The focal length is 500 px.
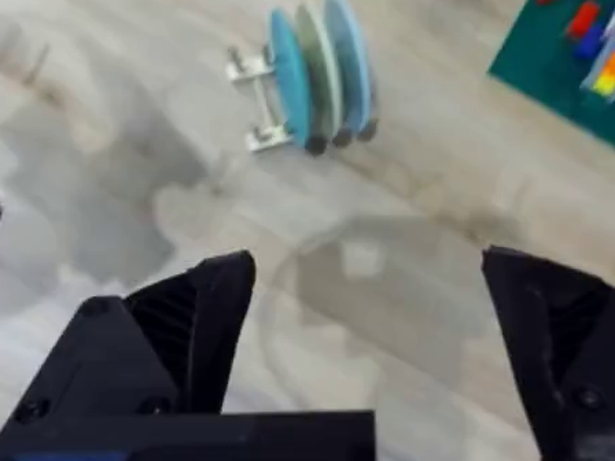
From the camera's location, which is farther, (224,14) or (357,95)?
(224,14)

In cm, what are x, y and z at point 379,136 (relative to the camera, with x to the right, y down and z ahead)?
(7.1, -9.2, 48.7)

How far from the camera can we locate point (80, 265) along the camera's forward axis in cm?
49.4

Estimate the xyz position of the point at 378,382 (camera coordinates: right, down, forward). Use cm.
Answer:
(6.9, 14.8, 48.5)

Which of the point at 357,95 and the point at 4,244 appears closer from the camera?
the point at 357,95

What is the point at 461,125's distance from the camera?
0.48m

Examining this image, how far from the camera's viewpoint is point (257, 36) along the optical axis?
0.49 metres

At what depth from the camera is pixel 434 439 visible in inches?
19.03

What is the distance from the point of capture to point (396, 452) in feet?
1.59

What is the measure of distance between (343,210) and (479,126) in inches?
6.29

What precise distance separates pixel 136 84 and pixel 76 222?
141mm

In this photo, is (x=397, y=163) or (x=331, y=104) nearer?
(x=331, y=104)

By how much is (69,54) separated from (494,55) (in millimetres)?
408

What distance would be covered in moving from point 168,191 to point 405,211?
227 mm

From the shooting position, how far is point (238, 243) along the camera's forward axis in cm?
49.0

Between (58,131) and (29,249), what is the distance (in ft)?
0.37

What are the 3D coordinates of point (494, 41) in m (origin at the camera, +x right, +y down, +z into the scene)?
(0.188, -0.190, 0.484)

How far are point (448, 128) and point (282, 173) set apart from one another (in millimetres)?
170

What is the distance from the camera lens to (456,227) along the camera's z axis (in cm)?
48.3

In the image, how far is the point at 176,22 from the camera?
0.49m

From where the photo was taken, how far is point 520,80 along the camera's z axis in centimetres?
48.2
